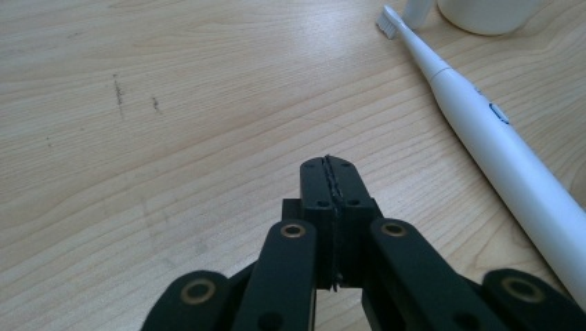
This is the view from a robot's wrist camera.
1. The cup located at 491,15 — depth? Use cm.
22.0 centimetres
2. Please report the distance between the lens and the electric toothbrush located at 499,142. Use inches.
6.4 inches
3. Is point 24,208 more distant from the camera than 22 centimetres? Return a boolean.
false
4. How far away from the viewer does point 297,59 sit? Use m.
0.215 metres
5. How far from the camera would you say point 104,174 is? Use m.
0.165 metres
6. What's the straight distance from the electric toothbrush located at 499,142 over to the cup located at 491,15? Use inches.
4.7 inches
